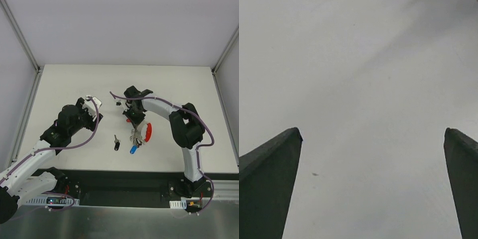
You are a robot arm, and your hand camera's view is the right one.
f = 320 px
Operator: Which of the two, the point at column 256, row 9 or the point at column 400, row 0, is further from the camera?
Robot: The point at column 256, row 9 is more distant.
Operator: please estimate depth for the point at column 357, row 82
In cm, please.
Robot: About 35.8 centimetres from the camera.
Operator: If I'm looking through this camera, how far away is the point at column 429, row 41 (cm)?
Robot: 33.9 centimetres or so.
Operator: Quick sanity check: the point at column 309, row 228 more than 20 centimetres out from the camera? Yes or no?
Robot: yes
